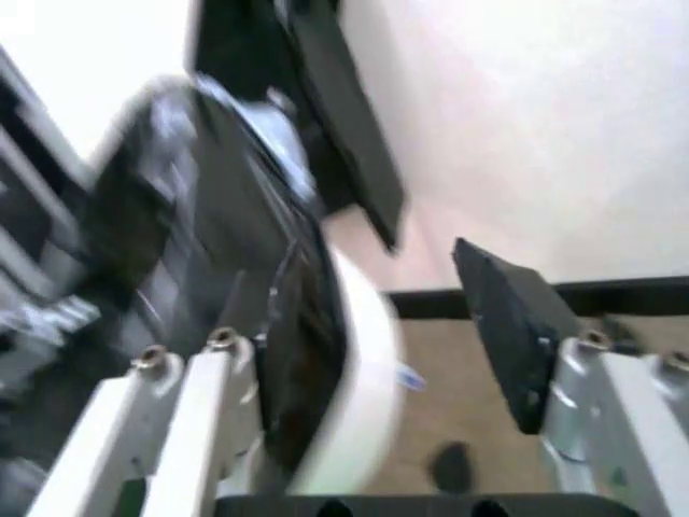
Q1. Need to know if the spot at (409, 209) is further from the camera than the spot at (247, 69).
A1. yes

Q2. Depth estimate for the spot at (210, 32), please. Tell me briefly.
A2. From the viewpoint of this photo, the spot at (210, 32) is 42.0 cm away.

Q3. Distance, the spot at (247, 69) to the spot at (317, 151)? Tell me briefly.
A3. From the spot at (247, 69) to the spot at (317, 151) it is 12.0 cm.

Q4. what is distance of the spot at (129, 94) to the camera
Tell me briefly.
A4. Measured from the camera, the spot at (129, 94) is 61.3 cm away.

